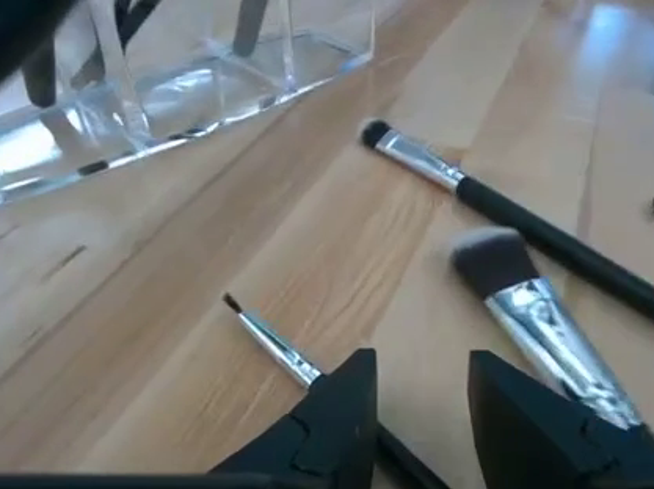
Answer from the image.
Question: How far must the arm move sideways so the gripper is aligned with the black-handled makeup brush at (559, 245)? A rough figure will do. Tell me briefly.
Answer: About 4 centimetres right.

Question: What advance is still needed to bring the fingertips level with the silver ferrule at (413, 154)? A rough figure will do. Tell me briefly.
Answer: That'd be 10 centimetres.

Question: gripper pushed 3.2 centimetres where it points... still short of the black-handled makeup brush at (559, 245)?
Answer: Yes.

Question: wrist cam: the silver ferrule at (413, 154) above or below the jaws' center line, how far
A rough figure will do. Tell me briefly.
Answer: 4 centimetres up in the tool frame.

